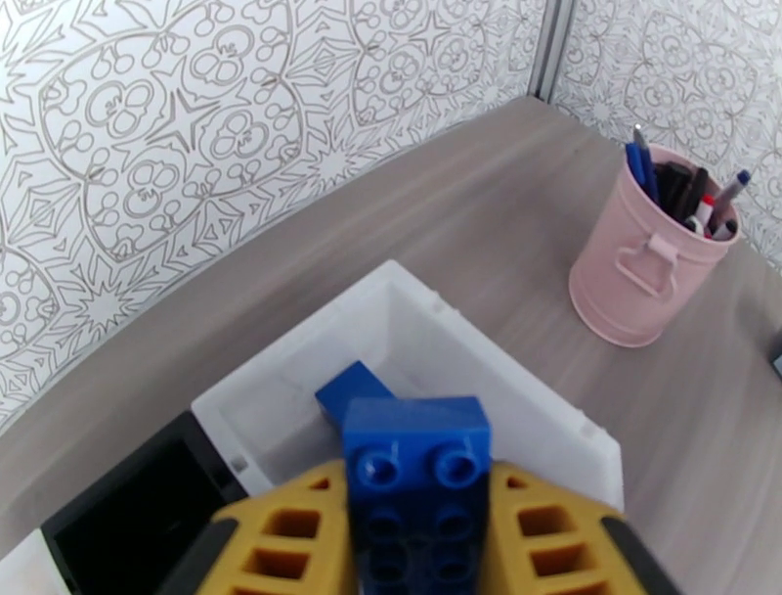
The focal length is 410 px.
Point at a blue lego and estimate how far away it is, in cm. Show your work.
Location: (354, 383)
Edge pixels: (324, 410), (377, 378)
Size in the image = sqrt((377 - 324)**2 + (410 - 378)**2) = 62 px
Actual size ~ 3.3 cm
Distance = focal length * actual size / size in the image = 410 * 3.3 / 62 = 21.8 cm
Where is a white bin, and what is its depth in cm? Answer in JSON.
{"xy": [262, 418], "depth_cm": 18.0}
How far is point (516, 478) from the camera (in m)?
0.079
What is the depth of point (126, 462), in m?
0.128
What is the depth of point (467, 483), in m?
0.075
